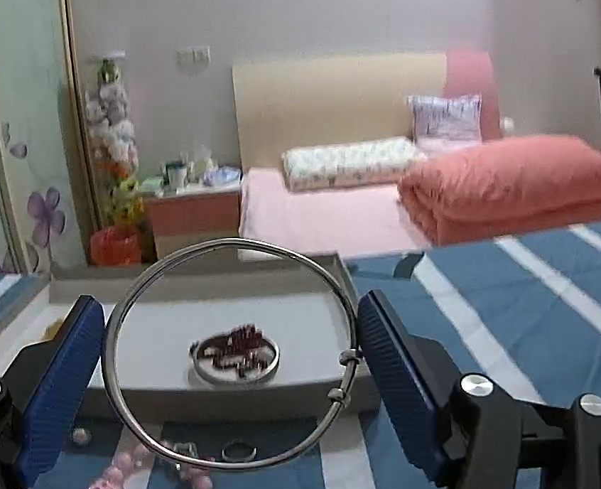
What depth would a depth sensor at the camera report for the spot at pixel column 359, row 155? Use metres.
2.03 metres

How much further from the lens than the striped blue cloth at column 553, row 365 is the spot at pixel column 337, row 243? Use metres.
1.07 metres

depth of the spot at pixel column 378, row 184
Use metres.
1.90 metres

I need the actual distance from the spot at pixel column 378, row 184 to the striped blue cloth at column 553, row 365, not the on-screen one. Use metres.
1.65 metres

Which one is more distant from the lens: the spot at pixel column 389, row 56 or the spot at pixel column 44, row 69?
the spot at pixel column 389, row 56

